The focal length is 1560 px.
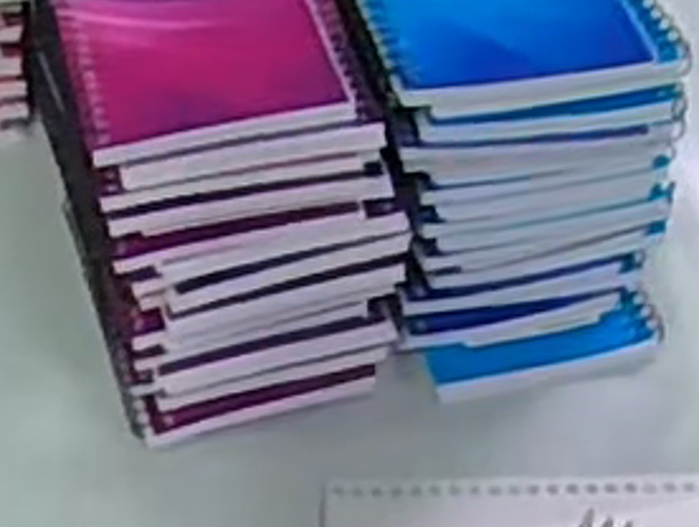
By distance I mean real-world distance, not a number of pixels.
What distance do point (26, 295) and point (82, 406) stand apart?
57 mm

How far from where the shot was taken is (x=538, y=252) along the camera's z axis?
0.536m

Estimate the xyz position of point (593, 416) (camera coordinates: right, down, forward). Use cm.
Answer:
(8.3, 5.2, 53.1)

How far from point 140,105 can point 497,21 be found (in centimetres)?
11.5

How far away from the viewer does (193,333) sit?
51.0 cm

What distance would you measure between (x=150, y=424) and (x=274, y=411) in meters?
0.043

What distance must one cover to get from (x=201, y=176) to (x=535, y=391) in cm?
14.6

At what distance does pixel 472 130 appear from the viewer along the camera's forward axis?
1.618ft

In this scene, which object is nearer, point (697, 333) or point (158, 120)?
point (158, 120)

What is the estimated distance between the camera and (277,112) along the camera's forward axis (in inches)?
18.63

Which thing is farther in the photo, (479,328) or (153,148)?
(479,328)

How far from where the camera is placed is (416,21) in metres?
0.494

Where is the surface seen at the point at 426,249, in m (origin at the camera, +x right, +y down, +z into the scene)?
(0.026, -0.004, 0.520)

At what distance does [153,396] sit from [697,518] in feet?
0.598

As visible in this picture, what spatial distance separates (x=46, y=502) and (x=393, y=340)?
0.423 ft

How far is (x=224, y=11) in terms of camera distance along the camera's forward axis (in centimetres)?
51.1

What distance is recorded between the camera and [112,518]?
500 millimetres

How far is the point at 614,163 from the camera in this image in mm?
518

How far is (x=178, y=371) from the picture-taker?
51.5 cm

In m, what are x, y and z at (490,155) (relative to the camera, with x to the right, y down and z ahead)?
(0.045, -0.034, 0.503)
